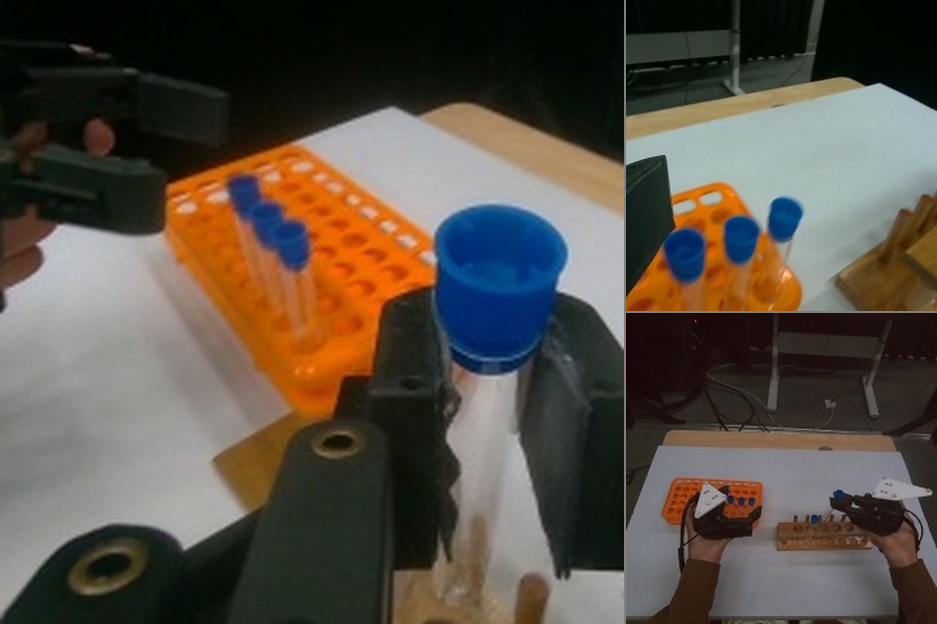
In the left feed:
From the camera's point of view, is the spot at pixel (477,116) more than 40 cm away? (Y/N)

Y.

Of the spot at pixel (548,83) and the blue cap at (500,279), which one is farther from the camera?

The spot at pixel (548,83).

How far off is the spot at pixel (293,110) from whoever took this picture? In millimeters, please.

1309 mm.

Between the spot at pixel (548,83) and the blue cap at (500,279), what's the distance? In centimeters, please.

179.0 cm.

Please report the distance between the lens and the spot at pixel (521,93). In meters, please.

1.604 m.

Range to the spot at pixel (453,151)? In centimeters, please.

57.8 cm.

